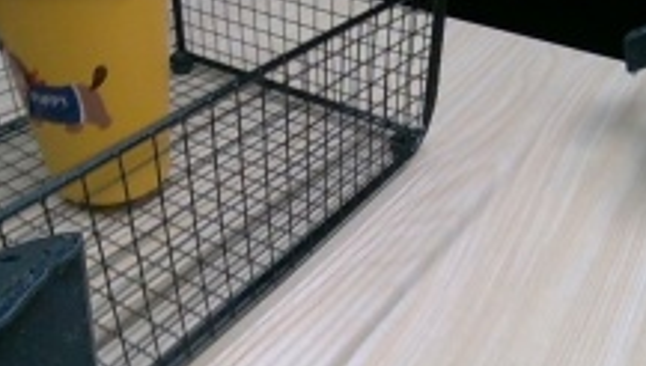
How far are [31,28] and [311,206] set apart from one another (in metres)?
0.15

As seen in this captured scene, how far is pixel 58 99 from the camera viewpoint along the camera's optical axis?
0.28 meters

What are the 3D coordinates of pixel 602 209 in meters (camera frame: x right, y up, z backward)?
(0.153, -0.015, -0.349)

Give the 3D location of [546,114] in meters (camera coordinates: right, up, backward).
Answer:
(0.152, 0.046, -0.439)

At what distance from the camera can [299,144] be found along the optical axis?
39.4cm

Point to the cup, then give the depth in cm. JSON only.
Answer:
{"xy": [78, 61], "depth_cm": 26.9}

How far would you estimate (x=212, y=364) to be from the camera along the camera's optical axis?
25.3cm

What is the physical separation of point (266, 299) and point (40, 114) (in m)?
0.13

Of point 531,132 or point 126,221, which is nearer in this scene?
point 126,221

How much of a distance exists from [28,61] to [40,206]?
0.09 meters

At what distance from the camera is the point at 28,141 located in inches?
15.22

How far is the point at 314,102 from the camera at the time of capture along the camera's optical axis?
427 millimetres

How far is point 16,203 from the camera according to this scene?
0.17 m

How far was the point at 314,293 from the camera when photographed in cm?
28.9

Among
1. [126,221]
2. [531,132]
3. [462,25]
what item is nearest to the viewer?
[126,221]

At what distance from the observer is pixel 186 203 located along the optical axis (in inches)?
13.39

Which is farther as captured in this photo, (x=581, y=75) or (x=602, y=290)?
(x=581, y=75)

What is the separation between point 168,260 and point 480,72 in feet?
0.97
